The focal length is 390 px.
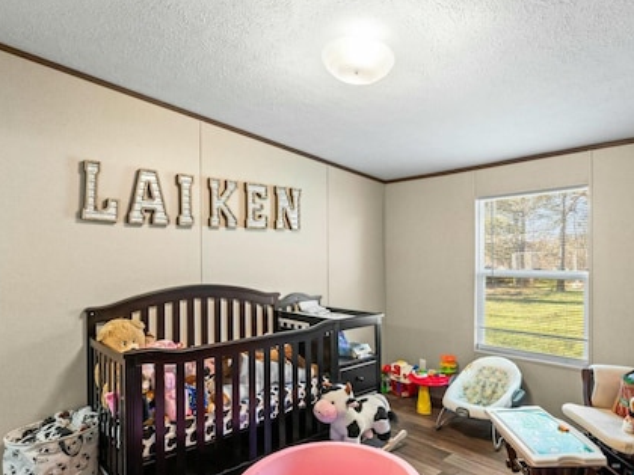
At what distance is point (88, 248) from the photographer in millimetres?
2473

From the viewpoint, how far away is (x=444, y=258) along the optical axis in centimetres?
379

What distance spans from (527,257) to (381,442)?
2.02 m

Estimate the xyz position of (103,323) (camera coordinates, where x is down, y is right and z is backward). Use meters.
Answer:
(0.54, -1.31, -2.49)

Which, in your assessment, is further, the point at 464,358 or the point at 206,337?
the point at 464,358

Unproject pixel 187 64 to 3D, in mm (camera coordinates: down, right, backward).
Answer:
(-959, -706, -2255)

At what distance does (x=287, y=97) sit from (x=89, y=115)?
1.21 meters

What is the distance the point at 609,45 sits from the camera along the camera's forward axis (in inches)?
68.1

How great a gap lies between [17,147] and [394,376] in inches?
132

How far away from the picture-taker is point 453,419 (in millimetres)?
3138

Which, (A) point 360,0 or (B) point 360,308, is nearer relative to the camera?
(A) point 360,0

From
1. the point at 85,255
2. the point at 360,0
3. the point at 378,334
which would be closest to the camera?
the point at 360,0

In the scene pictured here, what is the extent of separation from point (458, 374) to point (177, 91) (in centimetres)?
327

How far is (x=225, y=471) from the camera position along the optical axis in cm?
219

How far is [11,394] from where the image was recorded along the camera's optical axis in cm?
220

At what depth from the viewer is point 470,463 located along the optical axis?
2.44m

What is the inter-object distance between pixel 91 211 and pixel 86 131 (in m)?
0.50

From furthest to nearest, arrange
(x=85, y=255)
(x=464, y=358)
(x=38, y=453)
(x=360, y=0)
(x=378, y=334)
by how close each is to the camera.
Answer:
1. (x=464, y=358)
2. (x=378, y=334)
3. (x=85, y=255)
4. (x=38, y=453)
5. (x=360, y=0)

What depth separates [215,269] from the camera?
300 centimetres

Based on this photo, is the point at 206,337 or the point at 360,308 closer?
the point at 206,337

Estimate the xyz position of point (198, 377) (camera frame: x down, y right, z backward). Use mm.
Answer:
(748, -620, -2078)

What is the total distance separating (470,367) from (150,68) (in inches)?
128

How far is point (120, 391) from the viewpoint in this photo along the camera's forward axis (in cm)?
198
